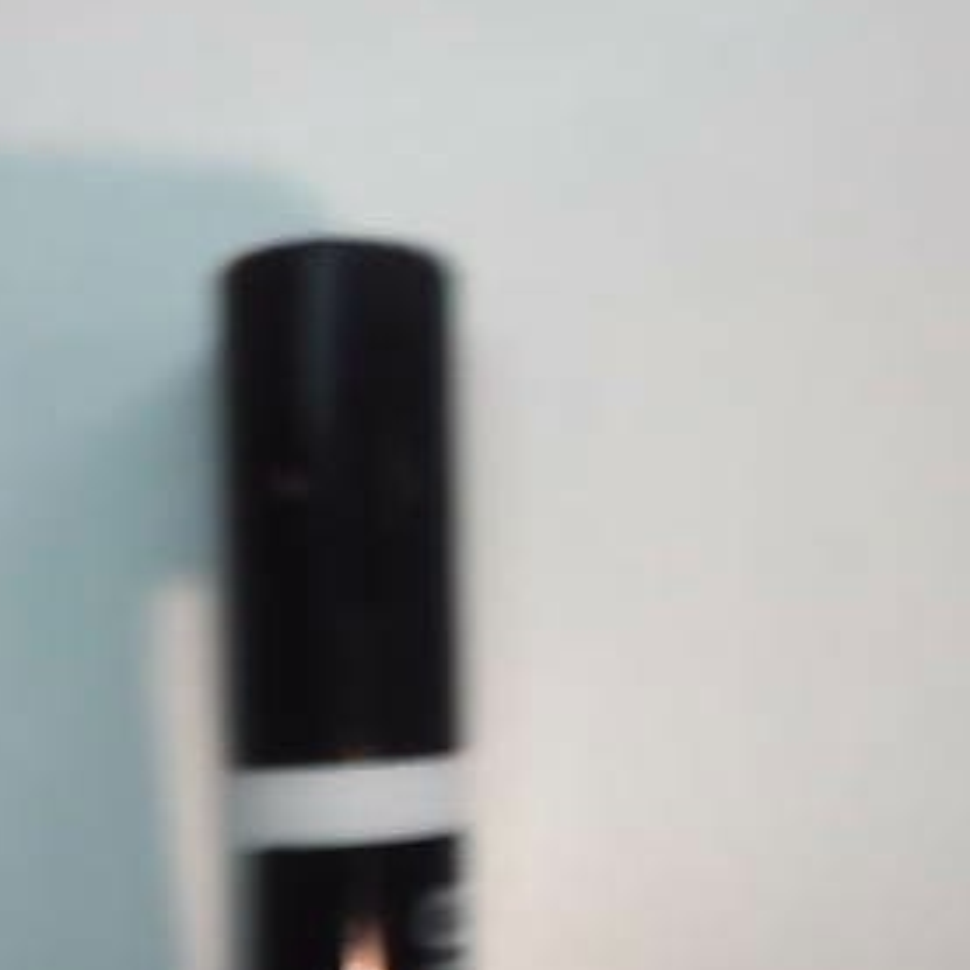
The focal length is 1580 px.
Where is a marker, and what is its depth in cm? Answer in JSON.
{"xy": [341, 390], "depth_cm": 9.1}
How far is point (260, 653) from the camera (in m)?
0.09
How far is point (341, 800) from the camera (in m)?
0.09
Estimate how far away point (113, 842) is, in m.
0.10
